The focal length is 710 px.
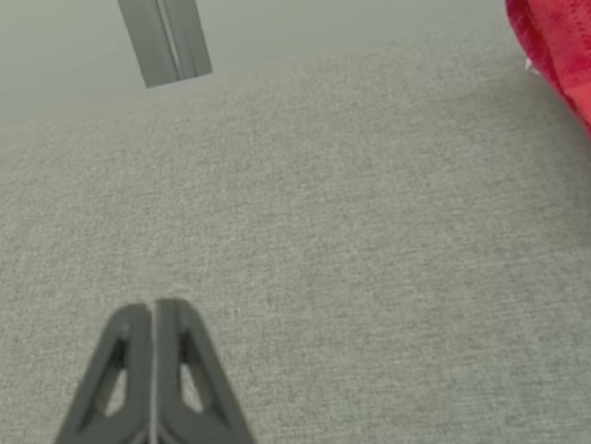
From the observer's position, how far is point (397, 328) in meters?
0.238

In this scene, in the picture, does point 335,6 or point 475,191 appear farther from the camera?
point 335,6

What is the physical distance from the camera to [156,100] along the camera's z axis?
43.0cm

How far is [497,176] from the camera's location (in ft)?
0.961

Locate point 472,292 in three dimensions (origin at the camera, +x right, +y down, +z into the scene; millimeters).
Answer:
(55, 23, 246)

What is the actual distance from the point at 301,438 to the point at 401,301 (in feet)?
0.202

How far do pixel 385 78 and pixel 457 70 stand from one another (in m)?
0.033

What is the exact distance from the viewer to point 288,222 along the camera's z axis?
0.289 meters

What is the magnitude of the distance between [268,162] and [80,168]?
0.343 ft

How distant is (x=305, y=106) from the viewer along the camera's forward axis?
37.4 cm

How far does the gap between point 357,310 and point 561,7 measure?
14.0cm

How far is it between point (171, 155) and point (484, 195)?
0.487ft

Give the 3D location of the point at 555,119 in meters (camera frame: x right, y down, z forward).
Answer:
(0.103, -0.041, 0.322)

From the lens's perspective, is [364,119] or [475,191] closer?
[475,191]

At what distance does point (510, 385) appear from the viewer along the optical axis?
0.709 feet

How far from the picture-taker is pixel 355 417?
0.213 m

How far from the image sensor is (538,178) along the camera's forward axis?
28.9cm

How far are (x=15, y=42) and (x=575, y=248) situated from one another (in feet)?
2.095

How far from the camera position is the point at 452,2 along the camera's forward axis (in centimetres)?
73.5

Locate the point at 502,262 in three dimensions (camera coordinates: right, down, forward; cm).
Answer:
(6.7, 1.4, 25.6)

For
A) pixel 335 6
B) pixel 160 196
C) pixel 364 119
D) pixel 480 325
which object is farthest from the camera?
pixel 335 6

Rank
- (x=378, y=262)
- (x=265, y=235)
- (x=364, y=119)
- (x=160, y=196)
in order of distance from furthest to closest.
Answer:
1. (x=364, y=119)
2. (x=160, y=196)
3. (x=265, y=235)
4. (x=378, y=262)

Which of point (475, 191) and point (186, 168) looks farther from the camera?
point (186, 168)
